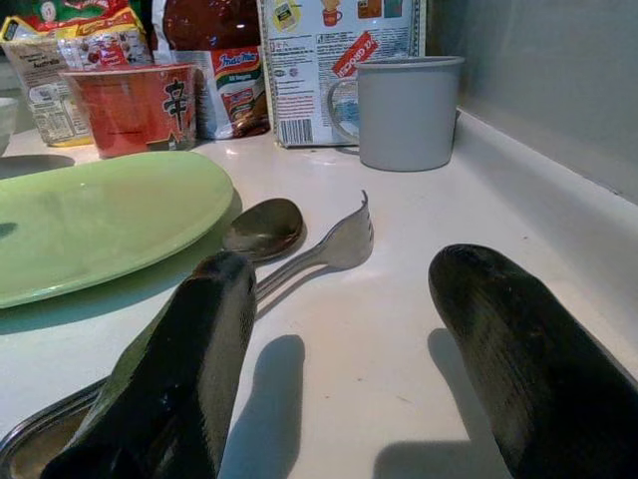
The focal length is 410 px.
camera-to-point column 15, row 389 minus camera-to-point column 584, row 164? Around -0.055 m
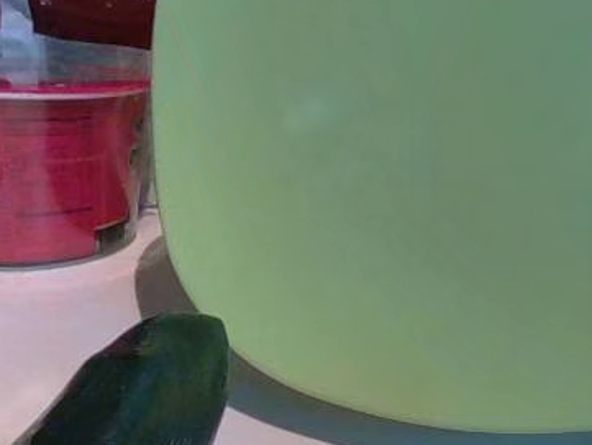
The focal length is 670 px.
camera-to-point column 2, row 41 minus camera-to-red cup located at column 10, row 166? Around 0.098 m
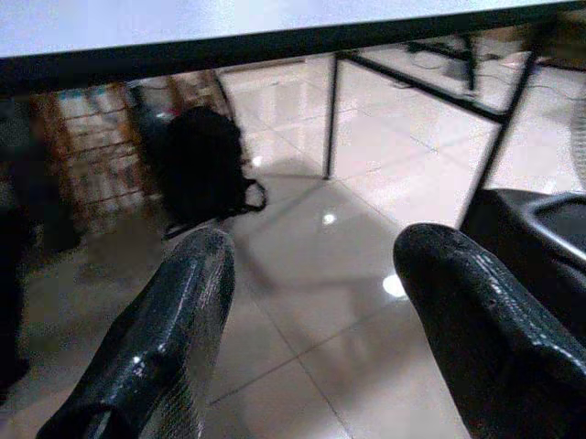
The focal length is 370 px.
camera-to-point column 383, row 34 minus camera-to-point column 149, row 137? Around -0.657 m
